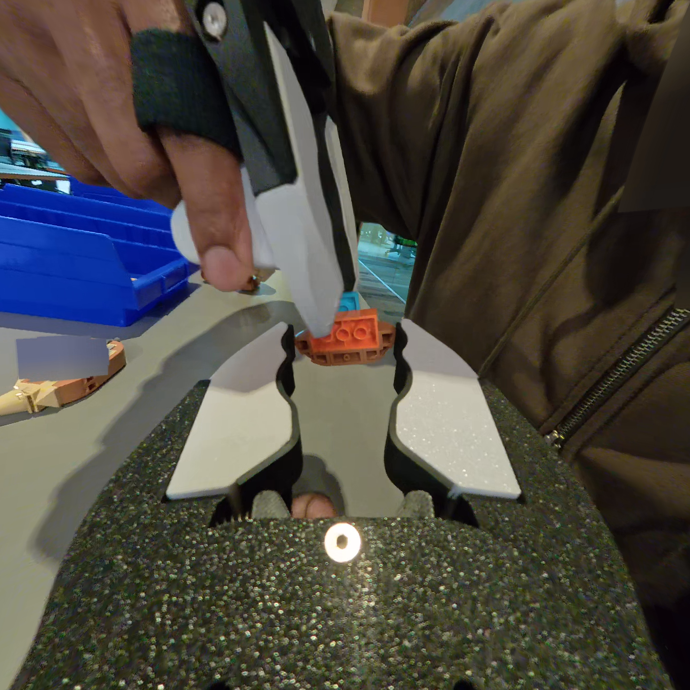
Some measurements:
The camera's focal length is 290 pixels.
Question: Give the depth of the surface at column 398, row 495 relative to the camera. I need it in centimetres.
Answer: Around 20.1 centimetres

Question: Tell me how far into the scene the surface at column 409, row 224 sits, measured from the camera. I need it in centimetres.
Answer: Around 33.8 centimetres

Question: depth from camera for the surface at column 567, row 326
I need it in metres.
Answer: Around 0.205 metres

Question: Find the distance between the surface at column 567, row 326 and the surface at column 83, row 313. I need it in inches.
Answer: Around 17.8 inches

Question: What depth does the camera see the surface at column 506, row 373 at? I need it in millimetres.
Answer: Around 240 millimetres

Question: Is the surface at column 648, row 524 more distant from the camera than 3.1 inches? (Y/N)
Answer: Y

